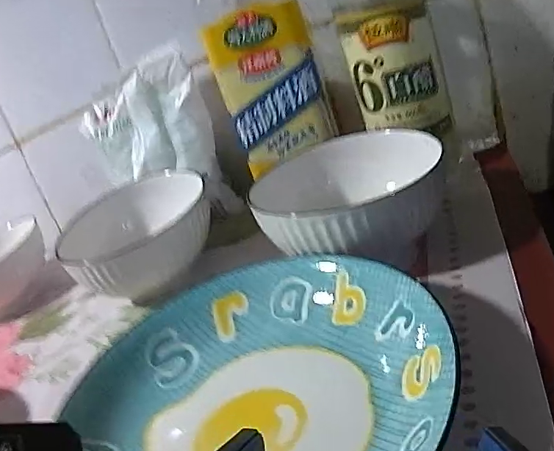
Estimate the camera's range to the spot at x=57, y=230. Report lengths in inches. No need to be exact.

23 inches

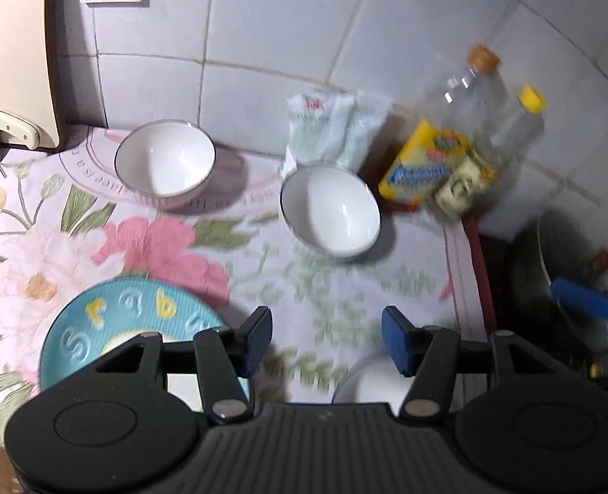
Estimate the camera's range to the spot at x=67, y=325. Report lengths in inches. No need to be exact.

10 inches

